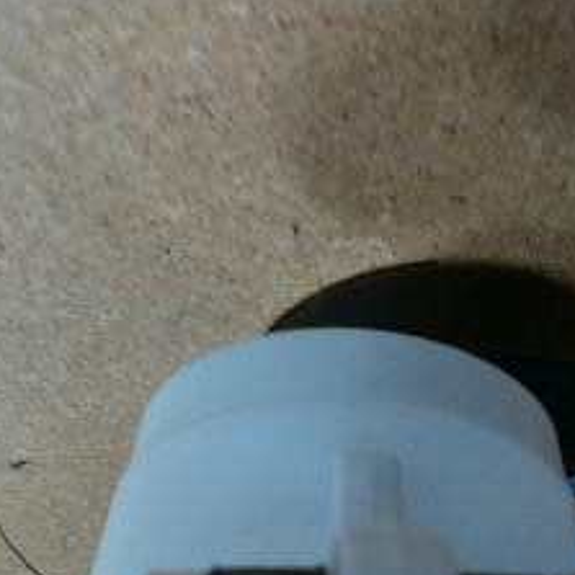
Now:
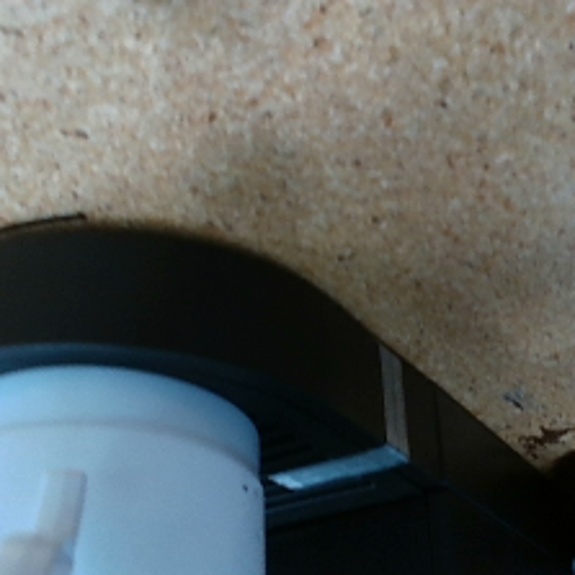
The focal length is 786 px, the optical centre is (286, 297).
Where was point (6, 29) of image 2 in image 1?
[445, 127]
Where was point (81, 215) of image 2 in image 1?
[433, 261]
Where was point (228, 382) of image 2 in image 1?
[559, 384]
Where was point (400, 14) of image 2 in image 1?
out of view
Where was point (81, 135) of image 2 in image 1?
[461, 200]
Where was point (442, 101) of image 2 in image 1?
out of view
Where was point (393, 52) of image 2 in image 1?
out of view
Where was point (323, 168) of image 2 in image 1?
out of view
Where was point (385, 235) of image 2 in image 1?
out of view
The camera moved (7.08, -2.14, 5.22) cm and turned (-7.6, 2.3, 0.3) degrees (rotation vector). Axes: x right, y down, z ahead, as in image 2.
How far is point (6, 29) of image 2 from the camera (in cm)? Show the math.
In image 1: (445, 127)
Lens distortion: small
Corrected for the turn = (445, 127) rotated by (7.6, -2.3, -0.3) degrees = (417, 15)
Disparity in x = 417 − 6 = 411 px
Pixels from centre = 417 − 286 = 131 px
Depth = (focal length × move right − pixels from centre × move ahead) ÷ disparity = (786 × 7.08 − 131 × 5.22) ÷ 411 = (5564.88 − 683.82) ÷ 411 = 4881.06 ÷ 411 = 11.9 cm
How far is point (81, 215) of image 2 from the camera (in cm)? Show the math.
In image 1: (433, 261)
Lens distortion: small
Corrected for the turn = (433, 261) rotated by (7.6, -2.3, -0.3) degrees = (402, 155)
Disparity in x = 402 − 81 = 321 px
Pixels from centre = 402 − 286 = 116 px
Depth = (focal length × move right − pixels from centre × move ahead) ÷ disparity = (786 × 7.08 − 116 × 5.22) ÷ 321 = (5564.88 − 605.52) ÷ 321 = 4959.36 ÷ 321 = 15.4 cm
